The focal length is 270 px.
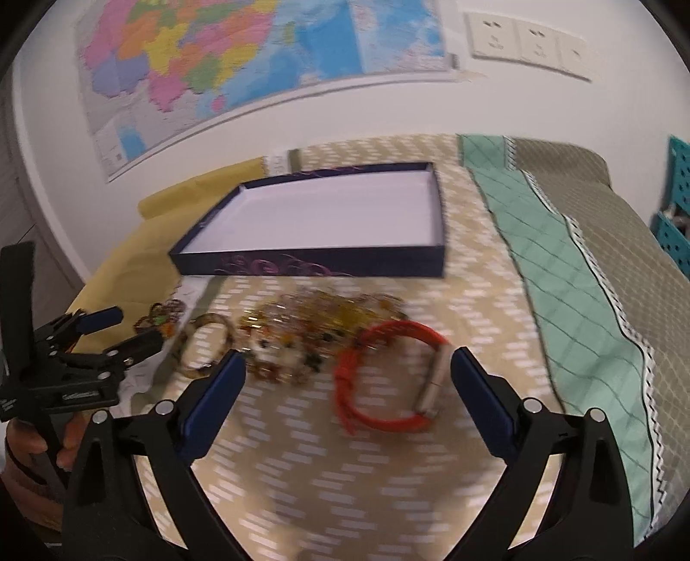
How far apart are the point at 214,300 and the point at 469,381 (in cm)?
22.6

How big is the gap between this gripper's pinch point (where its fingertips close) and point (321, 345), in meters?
0.045

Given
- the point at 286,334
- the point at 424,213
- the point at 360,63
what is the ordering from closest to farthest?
the point at 286,334, the point at 424,213, the point at 360,63

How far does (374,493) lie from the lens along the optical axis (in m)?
0.096

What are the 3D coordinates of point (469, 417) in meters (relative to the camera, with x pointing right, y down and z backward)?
(0.066, 0.076, -0.119)

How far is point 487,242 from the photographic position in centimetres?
22.0

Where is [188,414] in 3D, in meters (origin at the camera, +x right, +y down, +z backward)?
(-0.049, 0.042, -0.063)

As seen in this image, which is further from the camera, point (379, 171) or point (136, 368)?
point (379, 171)

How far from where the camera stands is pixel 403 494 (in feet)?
0.307

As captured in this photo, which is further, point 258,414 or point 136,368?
point 136,368

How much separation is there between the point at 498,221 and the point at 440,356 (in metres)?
0.178

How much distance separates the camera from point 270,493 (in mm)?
97

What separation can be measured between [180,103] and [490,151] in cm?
60.1

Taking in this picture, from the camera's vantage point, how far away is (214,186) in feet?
1.555

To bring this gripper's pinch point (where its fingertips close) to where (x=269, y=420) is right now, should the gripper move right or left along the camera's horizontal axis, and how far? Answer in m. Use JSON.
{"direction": "left", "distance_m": 0.049}

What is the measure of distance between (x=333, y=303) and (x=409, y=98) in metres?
0.361

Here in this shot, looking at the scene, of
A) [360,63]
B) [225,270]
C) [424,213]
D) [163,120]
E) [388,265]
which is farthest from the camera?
[163,120]

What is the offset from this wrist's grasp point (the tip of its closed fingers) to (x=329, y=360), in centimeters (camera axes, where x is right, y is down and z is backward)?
(-1.3, 1.7, -3.6)

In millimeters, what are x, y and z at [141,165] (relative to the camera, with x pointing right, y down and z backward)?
(-533, -288, -484)

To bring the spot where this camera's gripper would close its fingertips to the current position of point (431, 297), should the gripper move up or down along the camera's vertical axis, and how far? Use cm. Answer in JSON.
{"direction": "up", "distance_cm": 2.2}

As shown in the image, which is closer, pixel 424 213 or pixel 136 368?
pixel 136 368

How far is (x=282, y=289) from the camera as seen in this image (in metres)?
0.225

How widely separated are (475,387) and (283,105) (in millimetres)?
479

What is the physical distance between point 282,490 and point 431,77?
19.80 inches

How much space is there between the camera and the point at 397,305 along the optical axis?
18.8 cm

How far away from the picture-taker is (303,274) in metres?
0.229

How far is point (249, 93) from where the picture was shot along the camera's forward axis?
0.368 meters
